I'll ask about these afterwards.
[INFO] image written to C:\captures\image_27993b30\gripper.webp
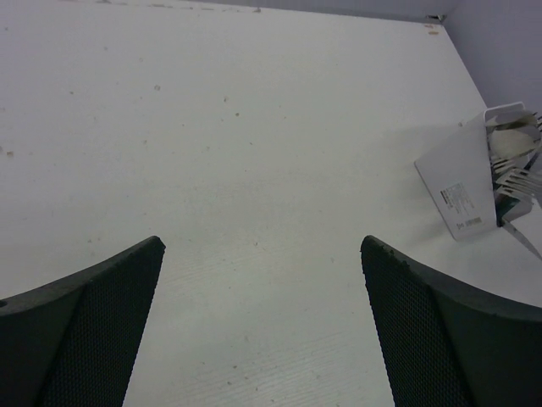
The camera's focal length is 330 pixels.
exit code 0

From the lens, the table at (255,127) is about 17.9in away.
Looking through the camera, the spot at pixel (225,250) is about 14.9in away.
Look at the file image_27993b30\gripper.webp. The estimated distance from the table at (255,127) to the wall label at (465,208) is 12.6in.
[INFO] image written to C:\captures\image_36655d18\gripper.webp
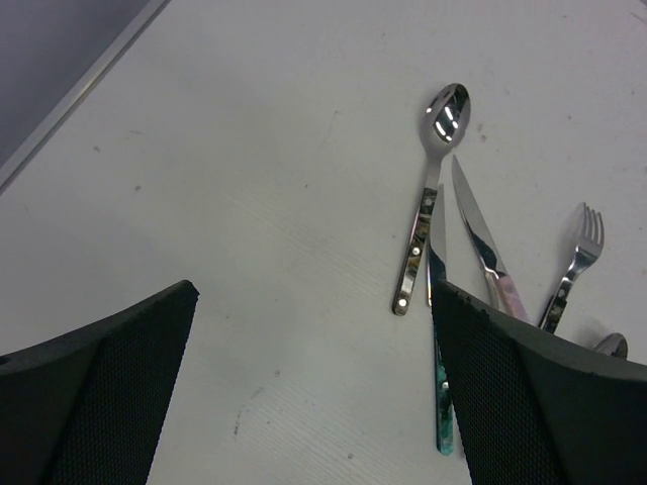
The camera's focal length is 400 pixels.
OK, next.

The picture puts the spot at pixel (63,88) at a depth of 13.2in.
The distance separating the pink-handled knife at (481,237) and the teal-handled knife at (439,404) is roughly 6.0in.
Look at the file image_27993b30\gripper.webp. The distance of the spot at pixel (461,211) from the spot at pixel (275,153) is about 11.1in.
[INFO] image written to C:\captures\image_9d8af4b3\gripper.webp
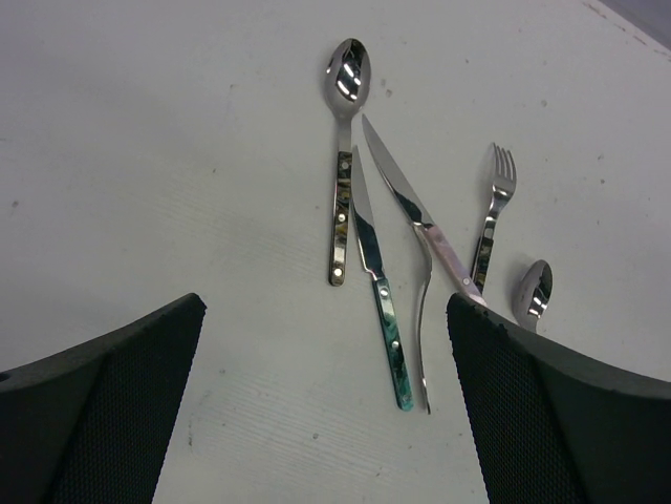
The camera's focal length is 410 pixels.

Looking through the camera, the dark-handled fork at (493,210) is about 15.3in away.
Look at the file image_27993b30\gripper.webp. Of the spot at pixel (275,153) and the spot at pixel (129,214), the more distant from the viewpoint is the spot at pixel (275,153).
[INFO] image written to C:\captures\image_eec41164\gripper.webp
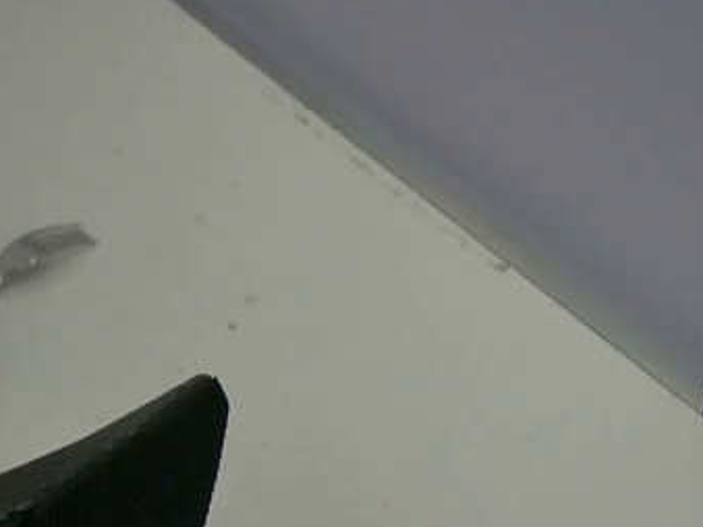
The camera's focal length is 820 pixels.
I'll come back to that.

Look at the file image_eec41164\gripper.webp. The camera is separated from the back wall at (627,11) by 20.3in.
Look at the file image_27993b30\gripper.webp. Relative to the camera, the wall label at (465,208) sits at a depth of 18.5in.
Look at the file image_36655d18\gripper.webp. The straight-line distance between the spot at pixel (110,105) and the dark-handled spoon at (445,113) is 11.3in.
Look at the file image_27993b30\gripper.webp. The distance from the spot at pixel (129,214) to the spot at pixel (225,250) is 4.4in.
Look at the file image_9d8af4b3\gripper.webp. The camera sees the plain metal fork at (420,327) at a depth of 14.4in.
